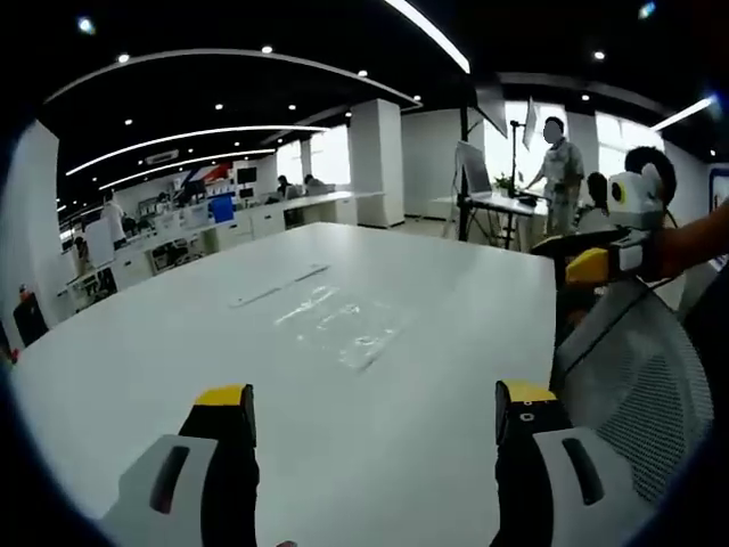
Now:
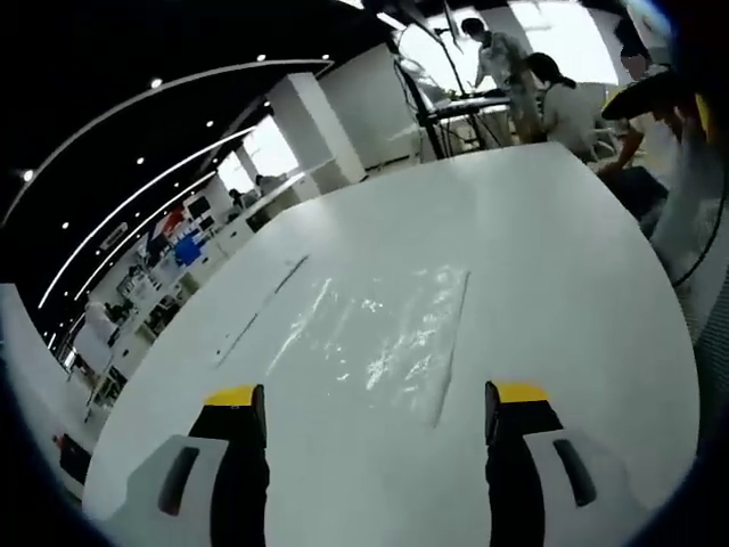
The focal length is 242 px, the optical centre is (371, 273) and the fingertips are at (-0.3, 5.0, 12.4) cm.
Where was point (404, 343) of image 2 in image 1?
[363, 340]
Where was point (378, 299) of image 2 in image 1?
[363, 310]
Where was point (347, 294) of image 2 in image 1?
[345, 301]
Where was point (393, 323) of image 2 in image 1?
[364, 326]
